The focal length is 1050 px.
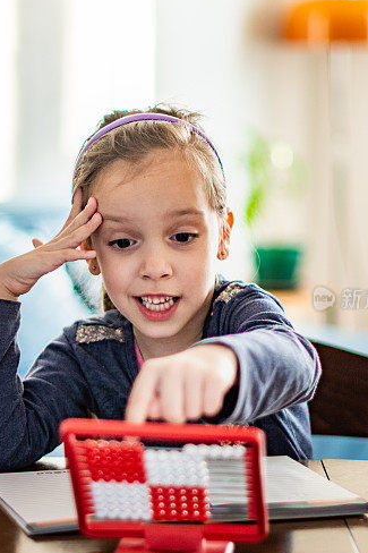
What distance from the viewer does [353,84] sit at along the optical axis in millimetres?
4557

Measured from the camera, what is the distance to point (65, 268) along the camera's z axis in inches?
107

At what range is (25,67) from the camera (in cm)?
334

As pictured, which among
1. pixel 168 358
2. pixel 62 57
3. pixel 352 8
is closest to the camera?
pixel 168 358

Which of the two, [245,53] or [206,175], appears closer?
[206,175]

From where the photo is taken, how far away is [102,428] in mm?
607

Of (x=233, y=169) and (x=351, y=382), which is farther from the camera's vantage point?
(x=233, y=169)

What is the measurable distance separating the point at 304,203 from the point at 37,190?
1.73 m

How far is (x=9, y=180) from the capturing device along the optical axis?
130 inches

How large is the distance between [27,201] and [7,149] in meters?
0.24

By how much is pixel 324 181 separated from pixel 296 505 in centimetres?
406

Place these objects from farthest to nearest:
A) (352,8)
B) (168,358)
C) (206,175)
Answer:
(352,8)
(206,175)
(168,358)

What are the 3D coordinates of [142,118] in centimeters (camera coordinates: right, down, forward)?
(-5, -18, 117)

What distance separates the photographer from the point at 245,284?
119 cm

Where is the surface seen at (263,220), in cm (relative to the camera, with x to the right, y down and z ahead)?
(35, -25, 461)

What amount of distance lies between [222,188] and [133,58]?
105 inches

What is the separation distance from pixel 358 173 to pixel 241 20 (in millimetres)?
826

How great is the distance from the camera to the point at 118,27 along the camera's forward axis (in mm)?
3706

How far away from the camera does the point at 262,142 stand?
14.0 ft

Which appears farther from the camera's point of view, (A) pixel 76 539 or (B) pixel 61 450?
(B) pixel 61 450

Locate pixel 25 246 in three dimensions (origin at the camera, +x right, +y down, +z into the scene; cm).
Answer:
(-40, -8, 265)

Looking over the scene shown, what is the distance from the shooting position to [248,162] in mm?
4271

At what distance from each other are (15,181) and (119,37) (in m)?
0.73
